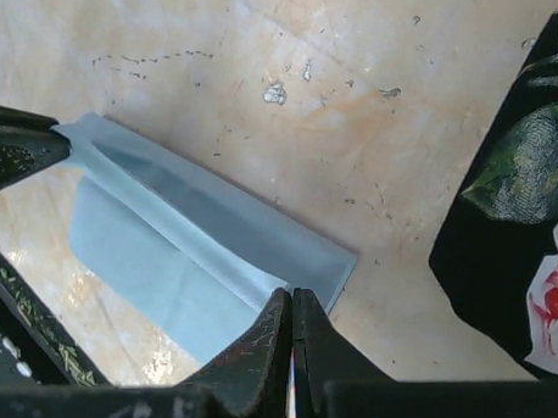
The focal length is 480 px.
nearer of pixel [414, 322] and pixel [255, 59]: Pixel [414, 322].
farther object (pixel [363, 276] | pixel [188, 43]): Pixel [188, 43].
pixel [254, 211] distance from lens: 17.4 centimeters.
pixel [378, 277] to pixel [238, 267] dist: 4.8 centimeters.
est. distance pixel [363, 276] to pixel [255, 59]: 8.8 centimeters.
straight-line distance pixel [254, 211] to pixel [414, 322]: 6.8 centimeters.
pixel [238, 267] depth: 16.5 centimeters.
